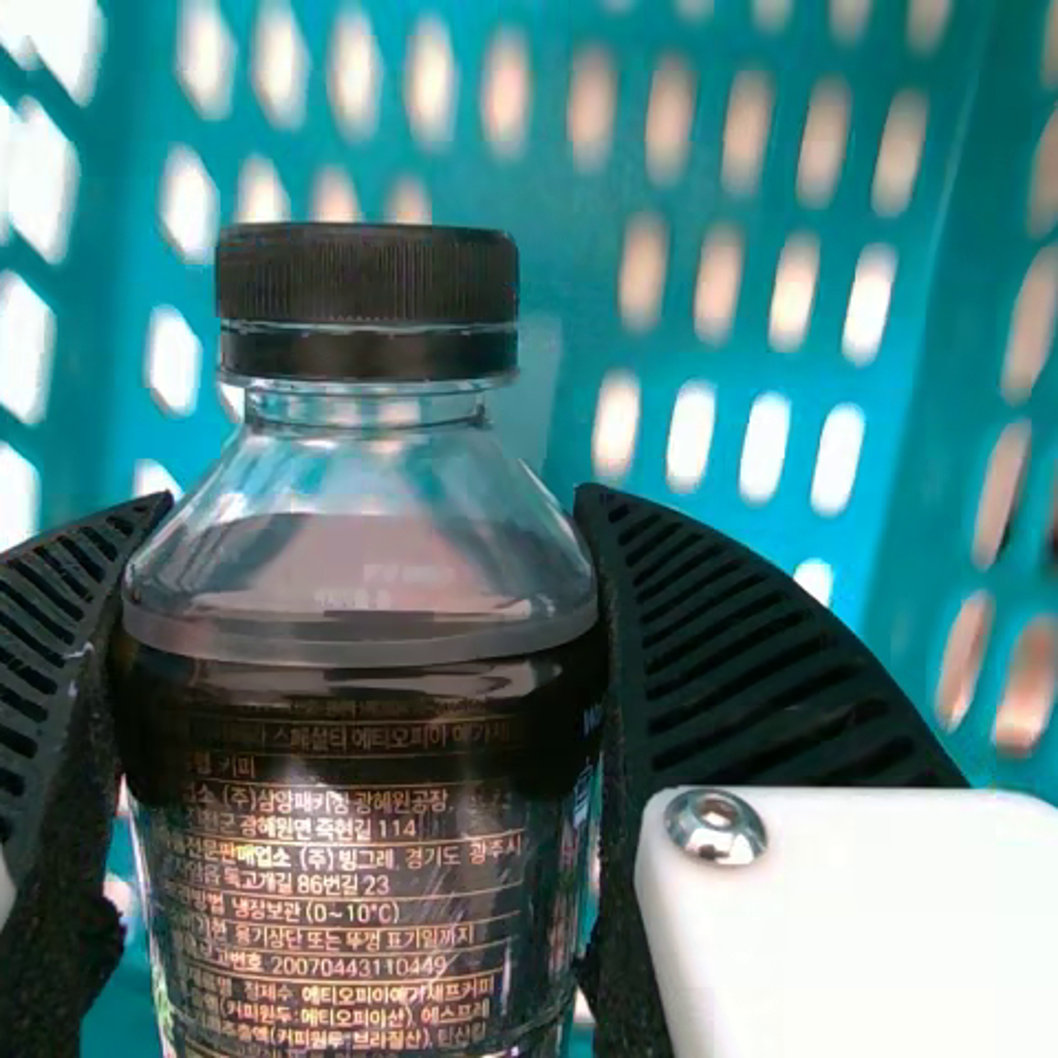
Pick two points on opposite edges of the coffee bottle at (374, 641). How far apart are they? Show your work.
Actual size ≈ 5.6 cm
Edges: (113, 641), (602, 641)
Apparent size = 602 − 113 = 489 px
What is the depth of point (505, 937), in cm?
9.8
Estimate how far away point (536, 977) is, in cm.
10.3
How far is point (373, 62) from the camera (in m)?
0.20
